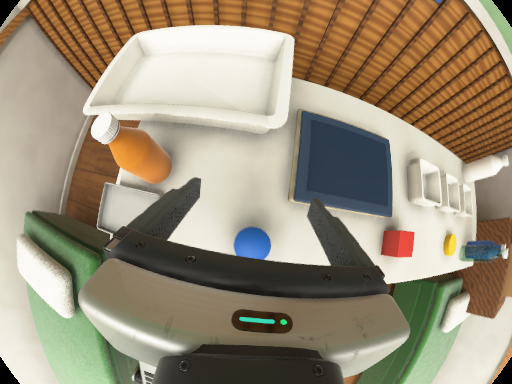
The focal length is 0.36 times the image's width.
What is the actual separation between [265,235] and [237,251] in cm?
4.1

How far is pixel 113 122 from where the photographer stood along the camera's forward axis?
0.138m

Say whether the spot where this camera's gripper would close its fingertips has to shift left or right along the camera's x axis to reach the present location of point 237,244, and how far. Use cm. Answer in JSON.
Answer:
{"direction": "left", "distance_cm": 2.3}

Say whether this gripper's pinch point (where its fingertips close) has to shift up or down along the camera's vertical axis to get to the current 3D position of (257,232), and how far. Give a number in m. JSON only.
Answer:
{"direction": "down", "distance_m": 0.044}

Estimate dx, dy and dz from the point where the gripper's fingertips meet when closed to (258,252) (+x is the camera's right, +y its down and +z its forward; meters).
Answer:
(0.003, 0.068, 0.012)

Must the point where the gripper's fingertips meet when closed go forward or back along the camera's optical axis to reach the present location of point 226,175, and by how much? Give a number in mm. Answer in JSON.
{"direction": "forward", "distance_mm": 88}

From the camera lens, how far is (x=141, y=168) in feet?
0.683

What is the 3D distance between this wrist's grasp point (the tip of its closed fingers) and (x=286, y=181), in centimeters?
11.1

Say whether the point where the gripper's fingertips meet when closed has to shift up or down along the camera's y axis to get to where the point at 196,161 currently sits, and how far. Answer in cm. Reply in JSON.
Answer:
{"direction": "up", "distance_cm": 5.9}

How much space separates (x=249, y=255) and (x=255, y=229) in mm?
34

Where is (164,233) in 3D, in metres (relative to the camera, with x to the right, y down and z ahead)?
(-0.066, 0.030, 0.118)

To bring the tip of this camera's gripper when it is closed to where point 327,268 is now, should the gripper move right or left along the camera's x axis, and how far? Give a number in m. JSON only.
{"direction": "right", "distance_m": 0.034}

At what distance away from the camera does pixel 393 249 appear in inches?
10.28

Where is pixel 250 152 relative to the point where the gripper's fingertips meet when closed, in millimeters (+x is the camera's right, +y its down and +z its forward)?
(-9, -74, 99)

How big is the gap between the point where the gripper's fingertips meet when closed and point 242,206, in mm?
86

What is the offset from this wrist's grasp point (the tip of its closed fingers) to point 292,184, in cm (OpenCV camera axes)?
(5.8, -1.9, 8.0)

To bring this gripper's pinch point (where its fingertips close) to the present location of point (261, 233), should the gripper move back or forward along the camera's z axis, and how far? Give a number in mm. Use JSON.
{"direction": "forward", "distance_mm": 20}

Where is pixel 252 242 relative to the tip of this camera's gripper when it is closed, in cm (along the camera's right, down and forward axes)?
(-0.4, 5.6, 1.3)

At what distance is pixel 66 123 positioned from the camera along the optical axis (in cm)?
87.5

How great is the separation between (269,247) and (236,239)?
43mm
